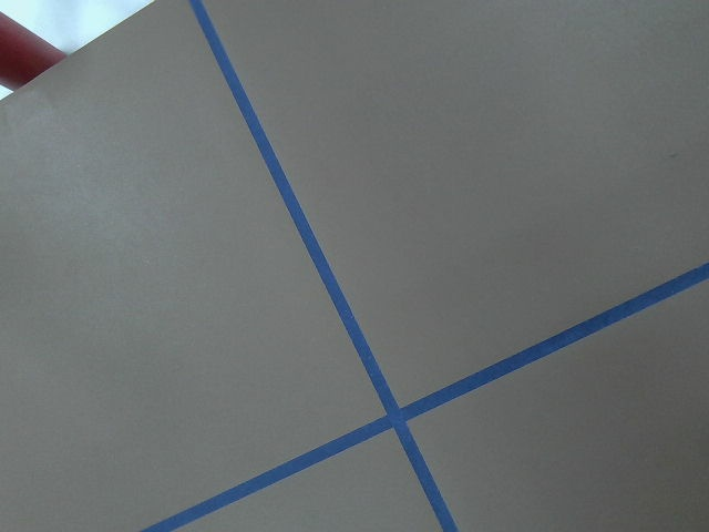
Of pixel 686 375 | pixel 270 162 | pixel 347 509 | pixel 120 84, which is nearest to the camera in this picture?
pixel 686 375

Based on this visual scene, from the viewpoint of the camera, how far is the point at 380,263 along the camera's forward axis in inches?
15.44

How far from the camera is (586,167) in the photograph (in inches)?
14.53

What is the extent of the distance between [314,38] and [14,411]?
405 millimetres

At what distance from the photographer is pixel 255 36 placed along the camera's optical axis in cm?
42.3

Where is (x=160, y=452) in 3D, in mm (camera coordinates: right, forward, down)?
(-158, 416, 148)

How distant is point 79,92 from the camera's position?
450 mm

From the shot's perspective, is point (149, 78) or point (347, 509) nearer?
point (347, 509)

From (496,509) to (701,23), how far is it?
0.373 m

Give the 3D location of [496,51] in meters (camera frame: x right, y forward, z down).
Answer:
(0.106, 0.386, -0.163)

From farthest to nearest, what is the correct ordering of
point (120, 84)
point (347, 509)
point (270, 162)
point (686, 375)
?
1. point (120, 84)
2. point (270, 162)
3. point (347, 509)
4. point (686, 375)

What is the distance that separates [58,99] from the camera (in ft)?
1.489

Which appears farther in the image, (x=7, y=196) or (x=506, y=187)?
(x=7, y=196)

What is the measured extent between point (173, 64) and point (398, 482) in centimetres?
38.3

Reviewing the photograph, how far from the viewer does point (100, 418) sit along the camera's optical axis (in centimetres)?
42.8

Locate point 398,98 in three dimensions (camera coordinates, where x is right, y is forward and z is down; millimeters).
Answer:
(33, 398, -132)

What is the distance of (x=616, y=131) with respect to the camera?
1.204 feet

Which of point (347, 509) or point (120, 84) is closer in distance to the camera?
point (347, 509)

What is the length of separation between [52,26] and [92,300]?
0.347 meters

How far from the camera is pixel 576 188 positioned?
0.370 meters

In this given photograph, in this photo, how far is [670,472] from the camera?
13.68 inches

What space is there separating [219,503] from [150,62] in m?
0.369

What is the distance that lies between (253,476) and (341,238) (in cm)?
19.7
